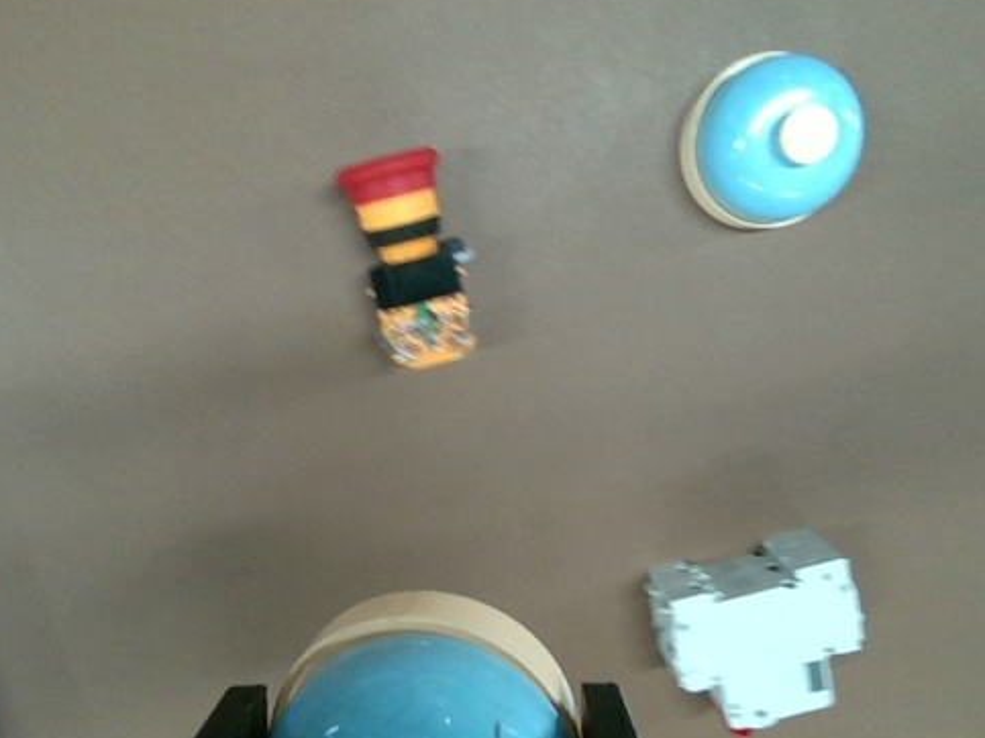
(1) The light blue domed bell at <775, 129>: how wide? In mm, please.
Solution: 64 mm.
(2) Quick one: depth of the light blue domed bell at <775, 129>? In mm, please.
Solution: 273 mm.
